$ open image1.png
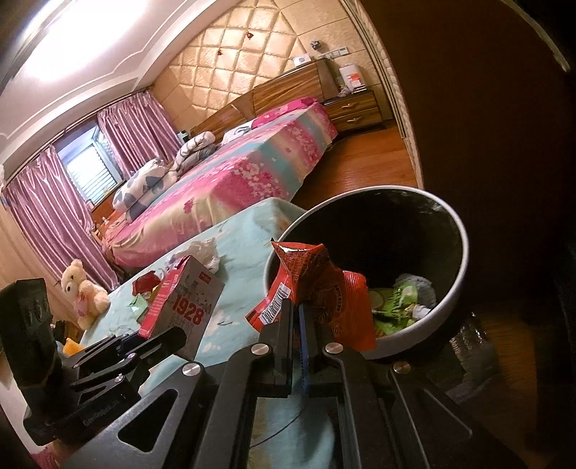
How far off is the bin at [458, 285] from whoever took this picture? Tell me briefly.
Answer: Roughly 12 centimeters.
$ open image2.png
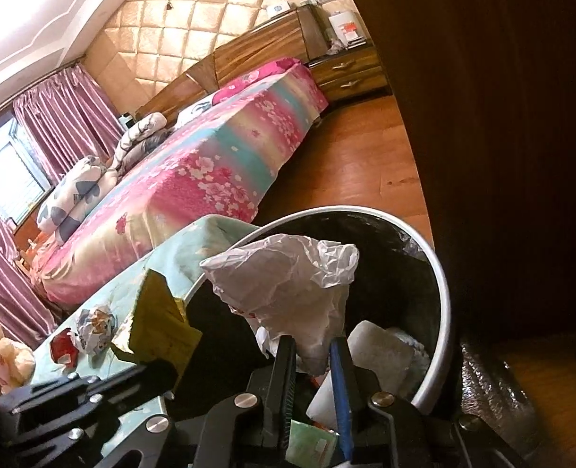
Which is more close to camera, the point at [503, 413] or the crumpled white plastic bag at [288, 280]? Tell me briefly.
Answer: The crumpled white plastic bag at [288, 280], it seems.
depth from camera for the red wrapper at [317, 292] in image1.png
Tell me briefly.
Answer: Somewhere near 12 centimeters.
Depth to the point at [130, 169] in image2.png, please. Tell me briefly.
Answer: 189 centimeters or so.
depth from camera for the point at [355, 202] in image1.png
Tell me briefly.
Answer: 26 centimeters or so.
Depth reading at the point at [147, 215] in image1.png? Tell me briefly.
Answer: Close to 124 centimeters.
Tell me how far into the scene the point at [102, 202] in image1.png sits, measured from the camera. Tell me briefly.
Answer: 191 centimeters or so.
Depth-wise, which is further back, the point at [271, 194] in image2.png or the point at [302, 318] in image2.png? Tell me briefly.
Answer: I think the point at [271, 194] in image2.png.
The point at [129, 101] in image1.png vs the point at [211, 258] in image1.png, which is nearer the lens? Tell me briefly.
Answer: The point at [211, 258] in image1.png is closer to the camera.
